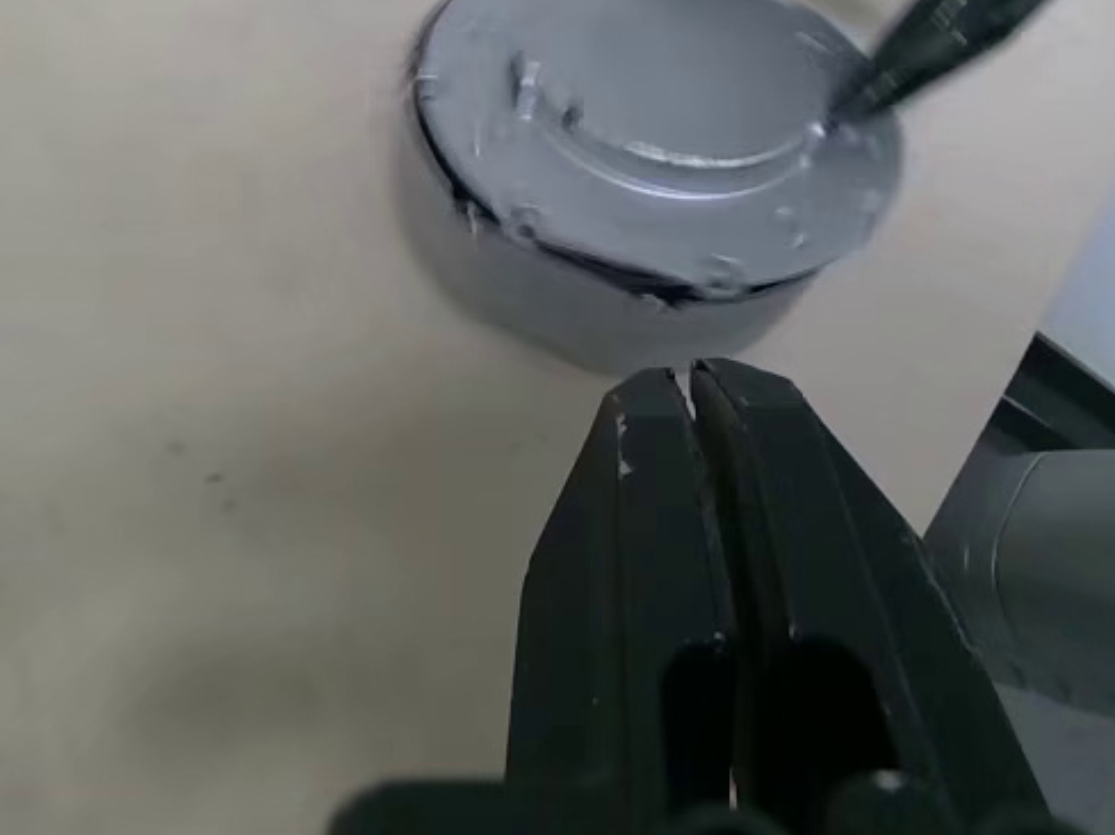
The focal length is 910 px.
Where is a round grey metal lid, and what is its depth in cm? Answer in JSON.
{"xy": [625, 110], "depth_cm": 16.2}
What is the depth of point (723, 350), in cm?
17.6
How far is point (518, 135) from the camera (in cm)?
15.7
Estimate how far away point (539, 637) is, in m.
0.06
